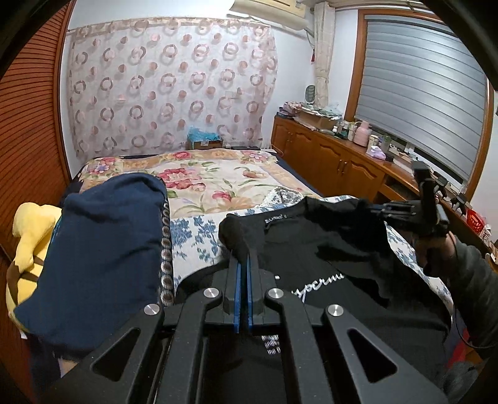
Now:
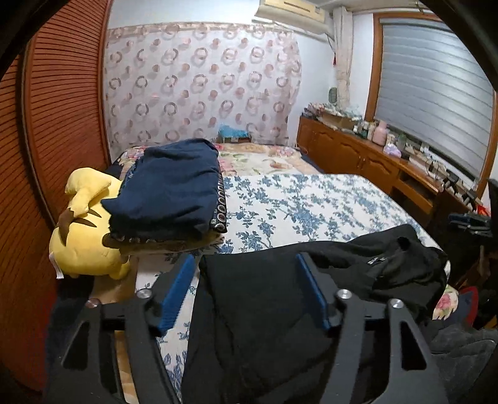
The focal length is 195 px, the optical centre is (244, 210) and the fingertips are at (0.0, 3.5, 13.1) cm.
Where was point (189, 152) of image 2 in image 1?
[114, 209]
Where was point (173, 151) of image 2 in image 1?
[93, 207]
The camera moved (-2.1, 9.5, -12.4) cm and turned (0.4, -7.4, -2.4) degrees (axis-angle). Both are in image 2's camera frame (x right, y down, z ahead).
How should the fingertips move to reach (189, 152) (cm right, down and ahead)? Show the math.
In image 1: (114, 209)
Lens distortion: significant, but it mostly cancels in the depth
With the camera's turn undone = (114, 209) rotated by (-0.4, 7.4, 2.4) degrees = (148, 206)
Disparity in y = 206 - 152 = 54 px
Pixels from centre = 206 - 210 = -4 px
Depth = (focal length · move down - pixels from centre · move ahead) / disparity = (195 · 9.5 - (-4) · (-12.4)) / 54 = (1852.5 - 49.6) / 54 = 1802.9 / 54 = 33.4 cm
Right of the camera ≈ -10.0 cm
Down from the camera ≈ -10.6 cm
From the fingertips = (right, down, depth) - fingertips = (-10.0, -10.6, 33.4) - (0.0, 3.5, 13.1) = (-10.0, -14.1, 20.3) cm
Between the fingers? no
